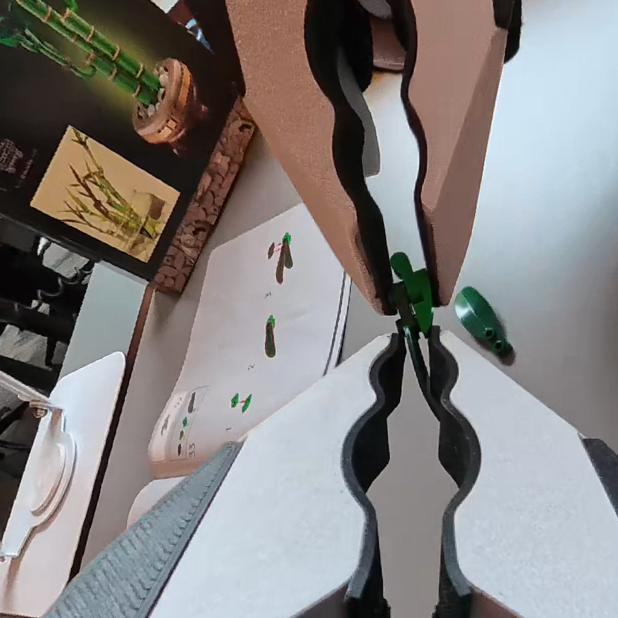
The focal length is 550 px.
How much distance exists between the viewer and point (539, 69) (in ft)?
0.95

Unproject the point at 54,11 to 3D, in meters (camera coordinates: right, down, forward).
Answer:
(-0.162, -0.194, 0.447)

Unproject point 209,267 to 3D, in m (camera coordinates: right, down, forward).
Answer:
(-0.075, -0.029, 0.486)

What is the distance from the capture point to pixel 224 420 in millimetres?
360

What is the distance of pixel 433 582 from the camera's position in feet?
0.67

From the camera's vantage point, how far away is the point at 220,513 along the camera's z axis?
8.3cm

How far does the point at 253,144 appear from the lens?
1.719 ft

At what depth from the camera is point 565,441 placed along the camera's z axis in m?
0.09

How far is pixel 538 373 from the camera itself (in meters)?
0.21

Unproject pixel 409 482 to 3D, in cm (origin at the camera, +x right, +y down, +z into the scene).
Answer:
(4.6, 7.9, 23.7)

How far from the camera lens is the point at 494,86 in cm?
13.2

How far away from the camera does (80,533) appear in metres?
0.46

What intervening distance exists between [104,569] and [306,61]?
11.8 cm
